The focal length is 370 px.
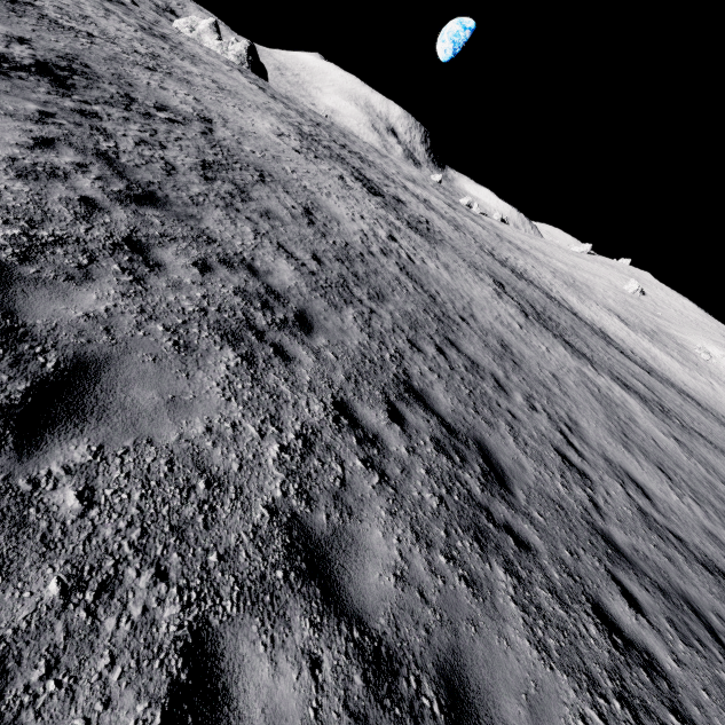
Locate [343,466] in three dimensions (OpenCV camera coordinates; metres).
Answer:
(-0.22, 1.17, 4.13)

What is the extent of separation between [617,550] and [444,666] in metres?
4.93

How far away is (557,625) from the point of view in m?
3.96

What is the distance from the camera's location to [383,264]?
13217mm

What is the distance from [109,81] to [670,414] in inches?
1165

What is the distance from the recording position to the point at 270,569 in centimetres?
279

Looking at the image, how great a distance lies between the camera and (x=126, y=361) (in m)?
3.69

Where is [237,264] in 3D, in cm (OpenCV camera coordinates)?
(-244, -193, 715)

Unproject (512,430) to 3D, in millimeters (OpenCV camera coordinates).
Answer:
(3206, 1438, 7856)

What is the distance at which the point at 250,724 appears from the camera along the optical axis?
205cm

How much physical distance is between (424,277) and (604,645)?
12632mm

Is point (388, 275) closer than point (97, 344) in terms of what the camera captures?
No

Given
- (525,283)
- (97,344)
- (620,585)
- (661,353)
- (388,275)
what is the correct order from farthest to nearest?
(661,353)
(525,283)
(388,275)
(620,585)
(97,344)

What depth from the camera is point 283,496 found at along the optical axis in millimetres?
3386

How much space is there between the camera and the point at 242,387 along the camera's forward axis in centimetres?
430

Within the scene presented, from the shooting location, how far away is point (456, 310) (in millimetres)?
13417

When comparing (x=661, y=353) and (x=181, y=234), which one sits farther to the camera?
(x=661, y=353)

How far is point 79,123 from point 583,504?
45.4 feet

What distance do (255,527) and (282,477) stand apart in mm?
615

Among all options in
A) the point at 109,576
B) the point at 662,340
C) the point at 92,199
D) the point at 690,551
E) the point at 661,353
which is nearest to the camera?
the point at 109,576

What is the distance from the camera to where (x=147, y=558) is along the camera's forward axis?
2422 millimetres

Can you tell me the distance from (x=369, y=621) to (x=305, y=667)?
2.09ft

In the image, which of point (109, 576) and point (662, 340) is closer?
point (109, 576)
